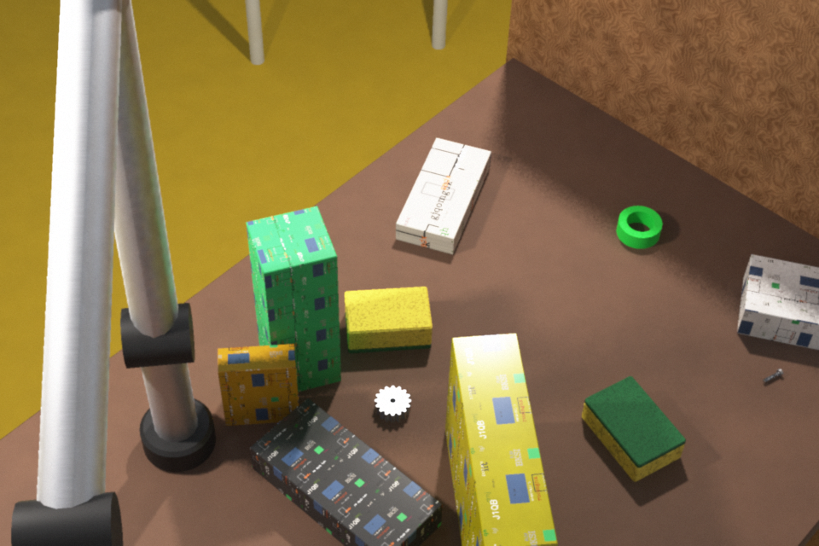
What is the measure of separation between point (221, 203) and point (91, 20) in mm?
1571

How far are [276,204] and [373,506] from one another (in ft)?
4.252

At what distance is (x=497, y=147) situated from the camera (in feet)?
5.383

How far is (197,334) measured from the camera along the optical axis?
1.444 meters

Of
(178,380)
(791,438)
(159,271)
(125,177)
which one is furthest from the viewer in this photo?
(791,438)

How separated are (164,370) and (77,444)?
38.0 cm

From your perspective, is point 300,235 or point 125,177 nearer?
point 125,177

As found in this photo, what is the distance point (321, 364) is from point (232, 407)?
10.1cm

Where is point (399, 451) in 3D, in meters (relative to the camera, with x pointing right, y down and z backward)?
(-0.010, 0.182, -1.353)

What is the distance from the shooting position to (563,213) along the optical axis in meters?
1.571

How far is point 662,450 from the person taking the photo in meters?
1.322

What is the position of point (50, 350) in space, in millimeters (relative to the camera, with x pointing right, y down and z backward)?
(-233, 50, -865)

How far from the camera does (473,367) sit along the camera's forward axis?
1.230 m

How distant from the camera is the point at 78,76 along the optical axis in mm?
915

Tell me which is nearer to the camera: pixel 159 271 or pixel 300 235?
pixel 159 271

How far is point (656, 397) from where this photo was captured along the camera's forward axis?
1.403 metres

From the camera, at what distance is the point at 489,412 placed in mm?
1198
